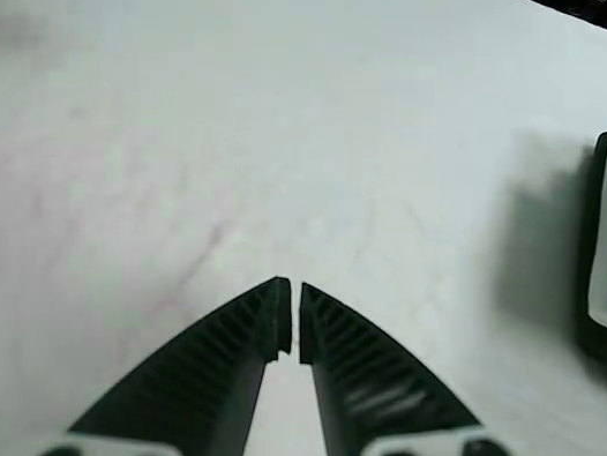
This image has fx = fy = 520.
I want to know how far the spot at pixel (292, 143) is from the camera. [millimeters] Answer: 248mm
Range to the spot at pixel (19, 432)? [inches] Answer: 6in
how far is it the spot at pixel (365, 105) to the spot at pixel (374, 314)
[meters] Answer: 0.12m
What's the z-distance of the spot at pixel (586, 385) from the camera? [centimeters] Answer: 20cm
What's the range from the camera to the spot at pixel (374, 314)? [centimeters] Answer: 20cm
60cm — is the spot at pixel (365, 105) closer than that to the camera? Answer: yes
